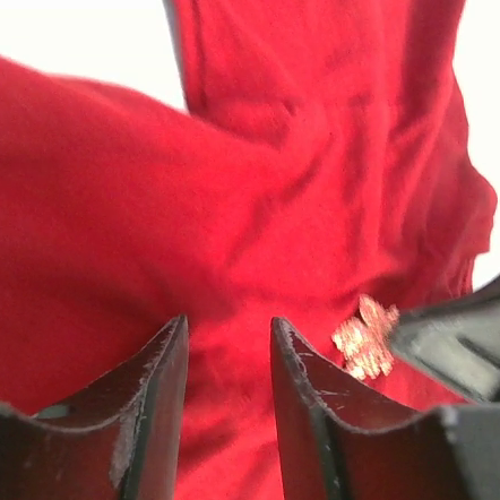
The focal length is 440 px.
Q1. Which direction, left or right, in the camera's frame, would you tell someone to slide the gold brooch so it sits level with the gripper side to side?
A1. left

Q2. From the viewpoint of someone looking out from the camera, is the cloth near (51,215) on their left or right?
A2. left

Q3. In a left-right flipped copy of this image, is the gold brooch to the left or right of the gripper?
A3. left

